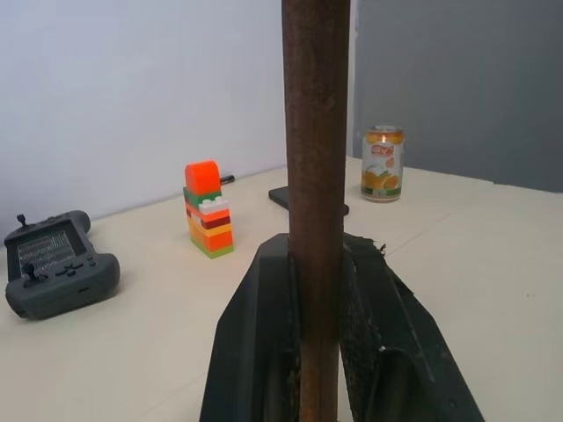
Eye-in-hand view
(1) Estimate the distance between the camera and the spot at (2, 280). Tell me briefly.
Solution: About 38.7 cm.
(2) Which is nearer in depth, the spot at (306, 156) or the spot at (258, 173)? Answer in a sentence.
Solution: The spot at (306, 156) sits closer.
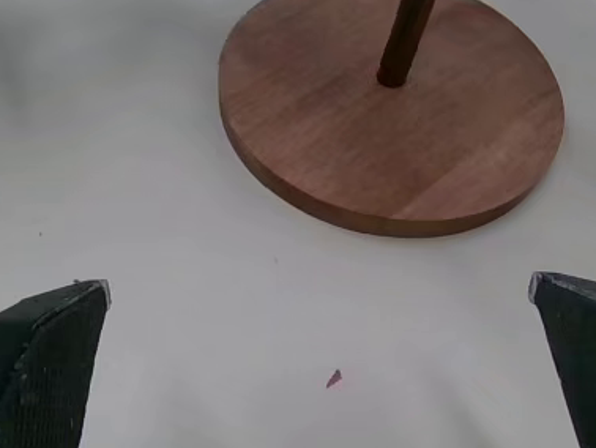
(3) Estimate the distance between the camera and the spot at (253, 398). Tell me briefly.
Solution: About 17.8 cm.
(4) Which is nearer in depth, the spot at (232, 410) or the spot at (243, 182)? Answer in a sentence.
Solution: The spot at (232, 410) sits closer.
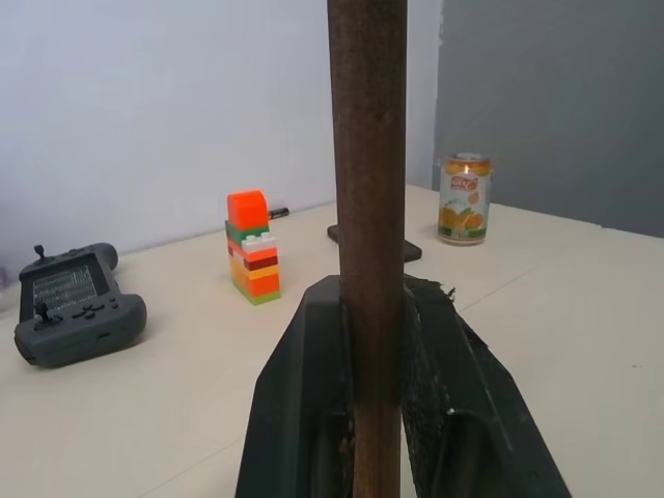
(5) Estimate the distance between the camera and the spot at (341, 150). Tell me briefly.
Solution: About 7.5 cm.
(6) Which is nearer in depth, the spot at (374, 473) or the spot at (105, 271)? Answer in a sentence.
Solution: The spot at (374, 473) sits closer.
